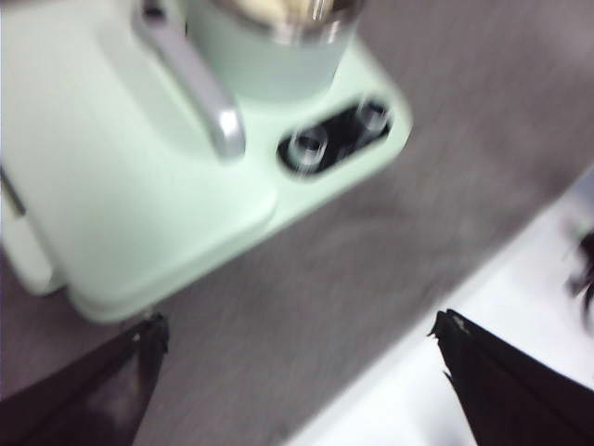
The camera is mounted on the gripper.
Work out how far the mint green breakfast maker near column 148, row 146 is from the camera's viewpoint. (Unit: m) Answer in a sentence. It's 0.322m away.
